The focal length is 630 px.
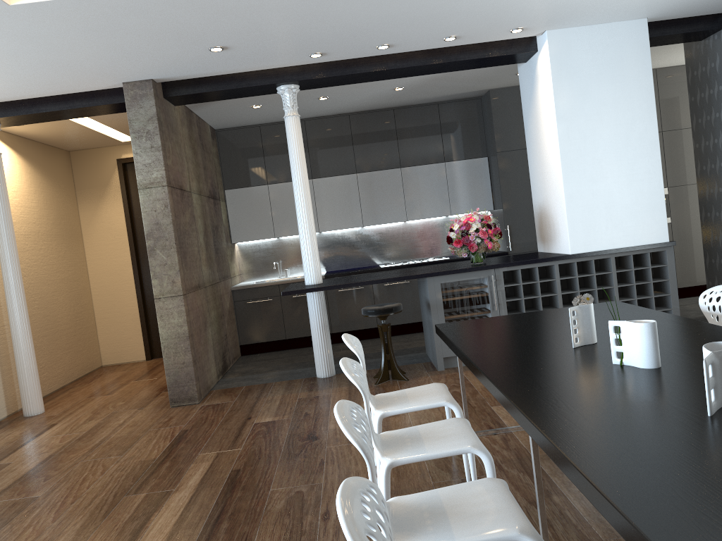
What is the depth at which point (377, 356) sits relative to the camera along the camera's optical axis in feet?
22.9

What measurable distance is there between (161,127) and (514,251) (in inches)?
181

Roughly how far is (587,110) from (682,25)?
1.36 meters

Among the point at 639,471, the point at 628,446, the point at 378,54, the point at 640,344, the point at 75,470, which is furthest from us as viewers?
the point at 378,54

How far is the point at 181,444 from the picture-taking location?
15.2 ft

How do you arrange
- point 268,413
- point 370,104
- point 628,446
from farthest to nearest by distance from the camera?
point 370,104, point 268,413, point 628,446

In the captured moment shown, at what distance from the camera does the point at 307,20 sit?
183 inches

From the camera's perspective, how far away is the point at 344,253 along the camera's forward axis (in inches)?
347

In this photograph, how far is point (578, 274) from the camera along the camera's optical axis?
6021mm

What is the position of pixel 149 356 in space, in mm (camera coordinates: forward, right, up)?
(8698, -2938, -1192)

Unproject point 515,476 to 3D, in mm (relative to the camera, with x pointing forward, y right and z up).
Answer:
(3303, 814, -1089)

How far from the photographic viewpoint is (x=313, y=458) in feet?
13.0

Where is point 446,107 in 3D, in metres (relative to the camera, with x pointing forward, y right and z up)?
(8.36, 1.15, 2.18)

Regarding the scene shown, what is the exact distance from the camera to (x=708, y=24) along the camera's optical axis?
237 inches

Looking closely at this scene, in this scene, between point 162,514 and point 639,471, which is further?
point 162,514

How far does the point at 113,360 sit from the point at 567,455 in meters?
8.15

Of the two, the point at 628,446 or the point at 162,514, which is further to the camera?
the point at 162,514

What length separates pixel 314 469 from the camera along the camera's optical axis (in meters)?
3.77

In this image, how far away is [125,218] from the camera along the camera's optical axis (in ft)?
28.2

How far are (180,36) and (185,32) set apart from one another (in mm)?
94

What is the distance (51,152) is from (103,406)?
3667 mm

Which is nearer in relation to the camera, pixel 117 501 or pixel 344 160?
pixel 117 501

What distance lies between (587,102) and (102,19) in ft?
13.5
